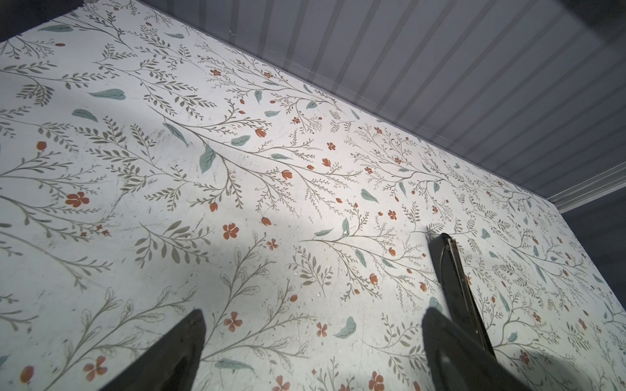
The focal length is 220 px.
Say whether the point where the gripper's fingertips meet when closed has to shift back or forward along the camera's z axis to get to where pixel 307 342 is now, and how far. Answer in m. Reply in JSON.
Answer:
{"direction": "forward", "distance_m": 0.109}

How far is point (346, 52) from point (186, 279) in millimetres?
454

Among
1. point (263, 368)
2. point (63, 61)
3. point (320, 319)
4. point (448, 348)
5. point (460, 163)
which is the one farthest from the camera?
point (460, 163)

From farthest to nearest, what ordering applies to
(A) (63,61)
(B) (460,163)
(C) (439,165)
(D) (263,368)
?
(B) (460,163), (C) (439,165), (A) (63,61), (D) (263,368)

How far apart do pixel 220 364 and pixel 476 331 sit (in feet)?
0.91

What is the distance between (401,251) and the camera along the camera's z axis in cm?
30.8

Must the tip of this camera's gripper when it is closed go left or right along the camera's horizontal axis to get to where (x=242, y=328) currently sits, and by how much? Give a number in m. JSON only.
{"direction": "left", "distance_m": 0.061}

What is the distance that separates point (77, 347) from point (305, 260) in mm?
181

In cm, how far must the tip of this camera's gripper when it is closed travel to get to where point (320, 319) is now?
14.1

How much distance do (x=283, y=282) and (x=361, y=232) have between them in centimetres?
12.6

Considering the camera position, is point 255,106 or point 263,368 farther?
point 255,106

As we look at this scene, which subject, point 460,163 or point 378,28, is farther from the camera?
point 460,163

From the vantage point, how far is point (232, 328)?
18.6 cm

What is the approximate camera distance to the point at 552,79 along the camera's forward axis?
438mm

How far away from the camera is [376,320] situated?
24.1cm

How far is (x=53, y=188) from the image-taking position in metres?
0.19

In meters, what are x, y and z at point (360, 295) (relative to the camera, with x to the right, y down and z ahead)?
(0.054, 0.106, 0.249)

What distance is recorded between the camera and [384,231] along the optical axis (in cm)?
31.6

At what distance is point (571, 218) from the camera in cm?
65.2

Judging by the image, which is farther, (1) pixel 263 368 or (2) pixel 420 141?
(2) pixel 420 141

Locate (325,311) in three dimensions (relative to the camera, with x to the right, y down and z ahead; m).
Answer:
(0.013, 0.111, 0.225)

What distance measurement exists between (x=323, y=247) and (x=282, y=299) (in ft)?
0.25

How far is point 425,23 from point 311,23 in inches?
8.07

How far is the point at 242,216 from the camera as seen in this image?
243 millimetres

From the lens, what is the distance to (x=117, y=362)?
15.1cm

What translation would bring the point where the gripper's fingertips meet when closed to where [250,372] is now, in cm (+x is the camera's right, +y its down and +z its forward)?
(-5.0, 8.2, 8.2)

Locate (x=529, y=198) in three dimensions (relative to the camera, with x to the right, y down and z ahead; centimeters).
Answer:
(57.8, 0.7, 58.8)
